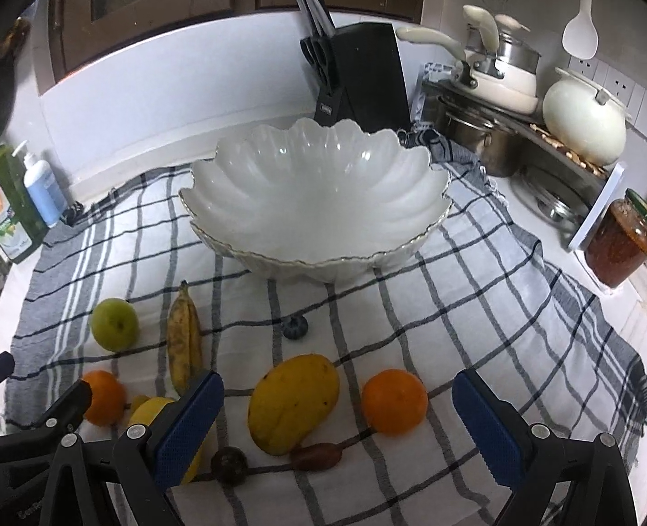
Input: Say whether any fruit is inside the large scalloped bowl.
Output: No, it's empty
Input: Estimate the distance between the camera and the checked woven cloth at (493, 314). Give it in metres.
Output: 0.239
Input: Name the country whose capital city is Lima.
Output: Lima is the capital of Peru.
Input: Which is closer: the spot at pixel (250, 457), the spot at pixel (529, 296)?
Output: spot at pixel (250, 457)
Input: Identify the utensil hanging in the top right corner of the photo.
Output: A white spoon
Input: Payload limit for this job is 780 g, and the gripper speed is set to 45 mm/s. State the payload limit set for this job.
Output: 780 g
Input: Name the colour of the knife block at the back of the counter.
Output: Black
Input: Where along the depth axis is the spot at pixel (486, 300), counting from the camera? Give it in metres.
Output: 0.250
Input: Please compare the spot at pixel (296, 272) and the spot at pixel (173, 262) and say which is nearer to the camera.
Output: spot at pixel (296, 272)
